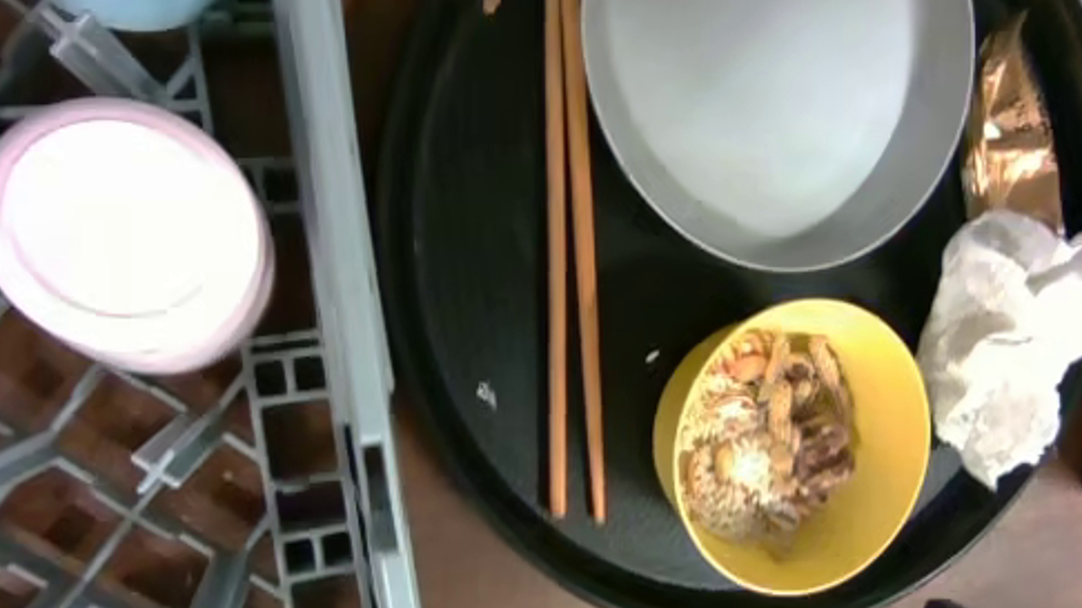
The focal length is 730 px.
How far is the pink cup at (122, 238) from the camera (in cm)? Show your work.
Physical size ≈ 5.9 cm
Edge pixels: (69, 346), (182, 119)
Apparent size = √((182 − 69)² + (346 − 119)²) = 254 px
Distance from the camera = focal length × physical size / apparent size = 730 × 5.9 / 254 = 17.0 cm
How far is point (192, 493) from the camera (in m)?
0.269
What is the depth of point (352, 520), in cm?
27.4
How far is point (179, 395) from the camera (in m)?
0.260
